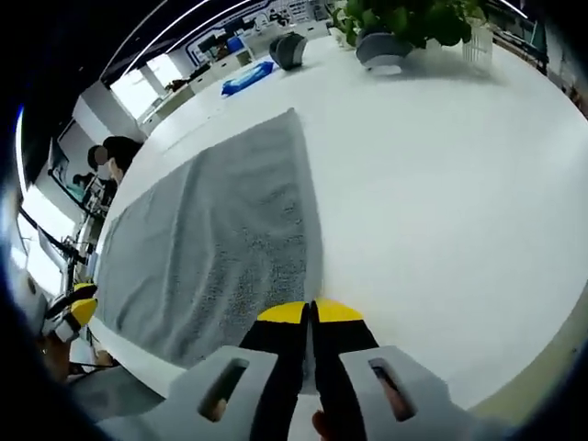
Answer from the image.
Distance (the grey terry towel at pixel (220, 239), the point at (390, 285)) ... 6.5 in
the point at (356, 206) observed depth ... 6.4 in
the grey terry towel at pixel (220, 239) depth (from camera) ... 7.5 in
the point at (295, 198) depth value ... 7.3 in
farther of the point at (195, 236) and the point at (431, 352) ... the point at (195, 236)
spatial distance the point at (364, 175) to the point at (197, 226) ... 7.9 in
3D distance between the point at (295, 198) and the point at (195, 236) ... 5.2 in
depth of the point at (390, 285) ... 4.8 in
